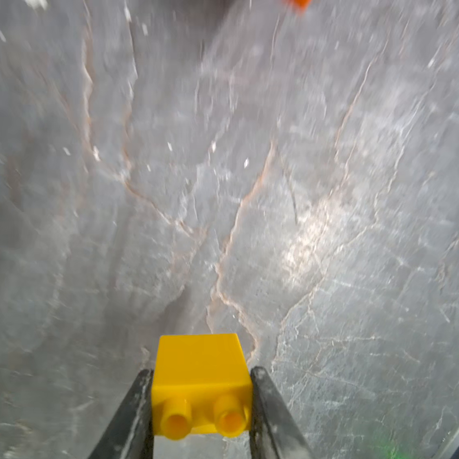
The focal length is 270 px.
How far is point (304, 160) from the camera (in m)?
0.141
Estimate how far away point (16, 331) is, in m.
0.145
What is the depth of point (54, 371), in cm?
14.9
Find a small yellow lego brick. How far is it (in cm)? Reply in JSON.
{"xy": [202, 383], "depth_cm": 8.0}
